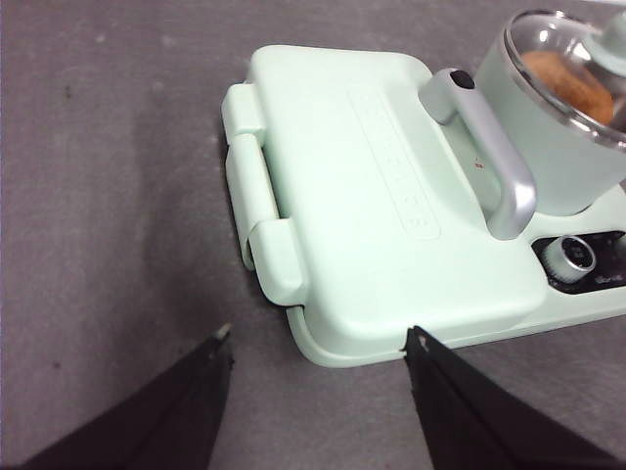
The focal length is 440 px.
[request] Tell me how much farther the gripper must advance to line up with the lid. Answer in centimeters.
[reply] 29.1
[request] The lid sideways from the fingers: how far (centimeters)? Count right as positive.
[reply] +20.6
